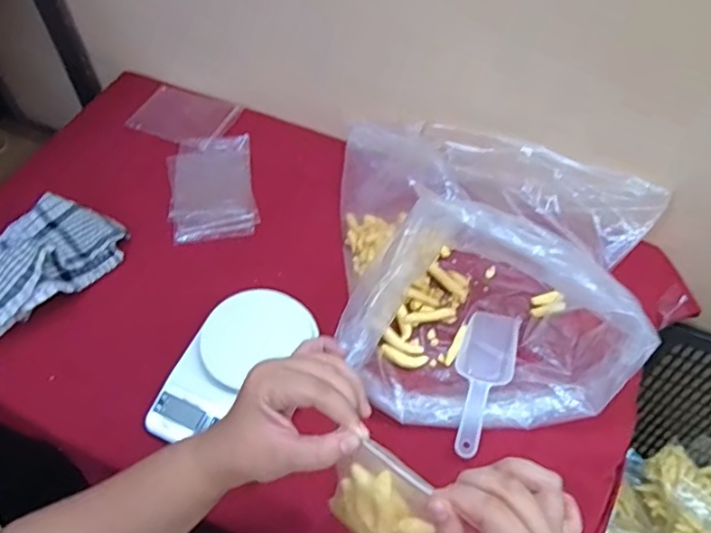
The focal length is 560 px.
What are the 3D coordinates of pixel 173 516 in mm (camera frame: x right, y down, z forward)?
(-120, 164, 363)

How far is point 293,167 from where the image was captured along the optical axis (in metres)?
0.78

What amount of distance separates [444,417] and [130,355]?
1.274ft

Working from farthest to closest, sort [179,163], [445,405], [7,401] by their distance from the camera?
[179,163] → [7,401] → [445,405]

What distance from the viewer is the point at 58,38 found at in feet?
3.03

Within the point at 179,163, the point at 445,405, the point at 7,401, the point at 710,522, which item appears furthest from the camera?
the point at 710,522

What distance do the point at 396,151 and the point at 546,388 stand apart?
0.32 m

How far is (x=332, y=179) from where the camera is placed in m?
0.78

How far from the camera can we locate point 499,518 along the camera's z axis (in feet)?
1.03

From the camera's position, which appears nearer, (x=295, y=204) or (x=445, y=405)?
(x=445, y=405)

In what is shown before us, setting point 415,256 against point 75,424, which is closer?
point 415,256

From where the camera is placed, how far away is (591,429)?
1.840 feet

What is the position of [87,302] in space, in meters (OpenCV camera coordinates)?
(-0.315, 0.042, 0.643)

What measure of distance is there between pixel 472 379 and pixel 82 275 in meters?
0.44

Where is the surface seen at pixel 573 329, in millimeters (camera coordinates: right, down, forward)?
(227, 66, 609)

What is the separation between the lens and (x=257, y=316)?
1.944 feet

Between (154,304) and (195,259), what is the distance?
0.250 feet

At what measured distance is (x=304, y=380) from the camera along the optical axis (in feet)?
1.15

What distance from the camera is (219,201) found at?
0.71m

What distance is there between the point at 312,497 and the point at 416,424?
0.12 m

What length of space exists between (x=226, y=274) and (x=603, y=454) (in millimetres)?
476

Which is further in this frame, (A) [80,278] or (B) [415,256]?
(A) [80,278]

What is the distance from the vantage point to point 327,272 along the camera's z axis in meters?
0.79
